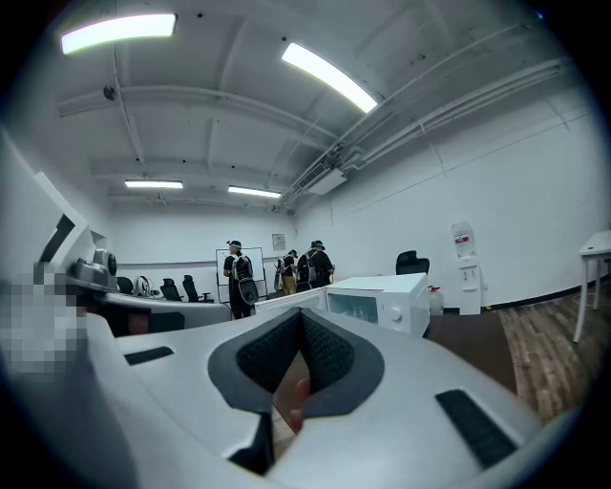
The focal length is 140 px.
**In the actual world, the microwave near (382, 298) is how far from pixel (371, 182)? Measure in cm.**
about 290.1 centimetres

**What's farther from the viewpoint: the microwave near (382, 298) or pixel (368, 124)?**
pixel (368, 124)

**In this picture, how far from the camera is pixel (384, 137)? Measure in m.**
about 2.079 metres

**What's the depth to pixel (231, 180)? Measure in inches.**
about 116.3 inches

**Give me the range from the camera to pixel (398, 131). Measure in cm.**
about 168.2 centimetres

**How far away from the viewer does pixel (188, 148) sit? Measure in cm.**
about 205.4 centimetres

